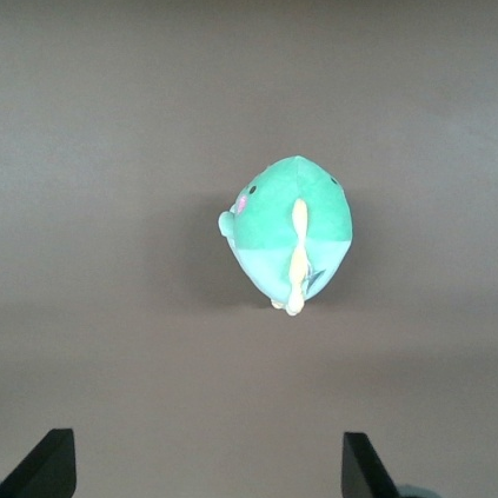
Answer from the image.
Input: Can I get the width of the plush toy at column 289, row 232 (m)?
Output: 0.112 m
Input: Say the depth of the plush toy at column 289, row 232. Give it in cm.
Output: 36.0 cm
